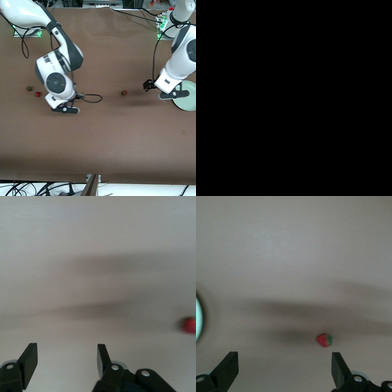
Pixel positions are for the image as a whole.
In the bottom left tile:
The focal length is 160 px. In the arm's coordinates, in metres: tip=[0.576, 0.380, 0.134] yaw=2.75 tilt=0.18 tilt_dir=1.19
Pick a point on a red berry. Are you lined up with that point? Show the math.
Red berry: pixel (193, 325)
Spot straight below the gripper: (71, 303)
Gap right in the image ≈ 0.230 m
Gap up in the image ≈ -0.046 m
Image right, in the arm's axes = (cos(yaw), sin(yaw)) = (cos(2.75), sin(2.75)) = (-0.924, 0.382)
Image up, in the arm's axes = (-sin(yaw), cos(yaw)) = (-0.382, -0.924)
Move = gap right * image right + gap up * image up = 0.230 * (-0.924, 0.382) + (-0.046) * (-0.382, -0.924) = (-0.195, 0.130) m
Goal = tip + move = (0.576, 0.380) + (-0.195, 0.130) = (0.381, 0.510) m
Distance to move = sqrt((-0.195)^2 + 0.130^2) = 0.234 m
Lined up (within 0.02 m)? 0.234 >= 0.02, so no
